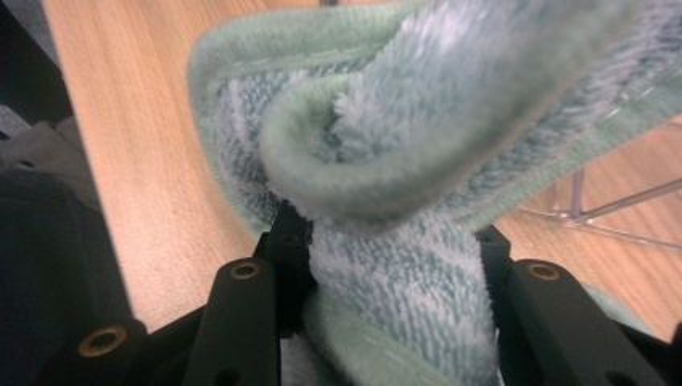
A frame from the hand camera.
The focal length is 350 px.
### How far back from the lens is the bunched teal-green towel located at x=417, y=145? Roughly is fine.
67 mm.

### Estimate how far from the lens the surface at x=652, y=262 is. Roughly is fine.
115 mm.

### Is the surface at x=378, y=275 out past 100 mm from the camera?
No.

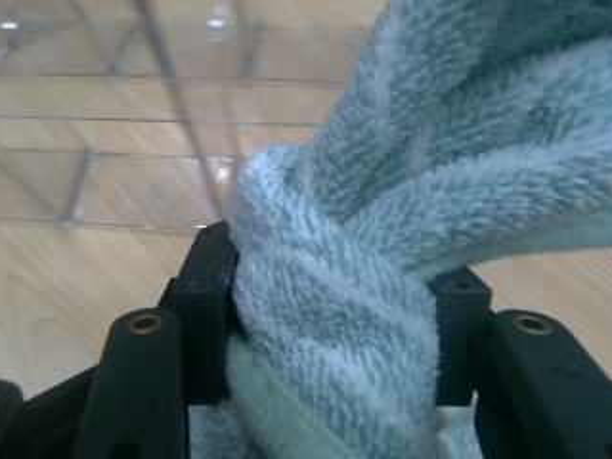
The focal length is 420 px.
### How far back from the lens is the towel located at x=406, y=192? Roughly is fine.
71 mm.

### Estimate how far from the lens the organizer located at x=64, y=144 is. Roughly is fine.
215 mm.

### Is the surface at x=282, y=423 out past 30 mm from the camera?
Yes.

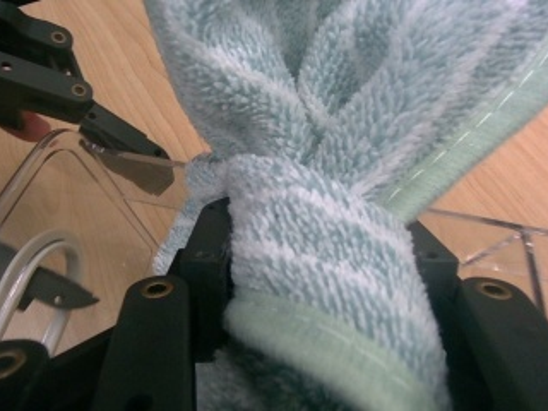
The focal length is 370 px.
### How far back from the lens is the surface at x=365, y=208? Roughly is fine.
71 mm.

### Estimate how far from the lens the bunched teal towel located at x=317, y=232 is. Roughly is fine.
69 mm.

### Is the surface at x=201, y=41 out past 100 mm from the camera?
No.

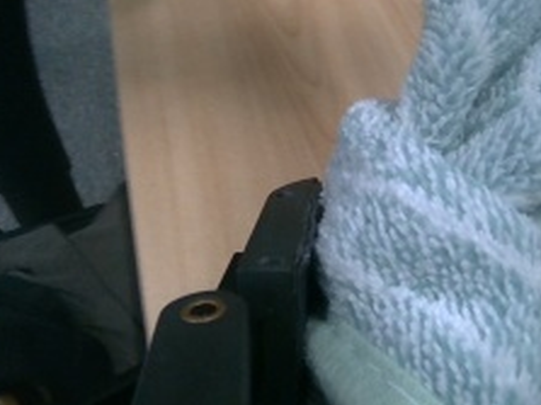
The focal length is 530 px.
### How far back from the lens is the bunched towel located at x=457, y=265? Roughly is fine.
67 mm.

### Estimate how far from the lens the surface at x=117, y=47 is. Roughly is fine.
311 mm.

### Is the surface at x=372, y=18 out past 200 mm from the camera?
Yes.

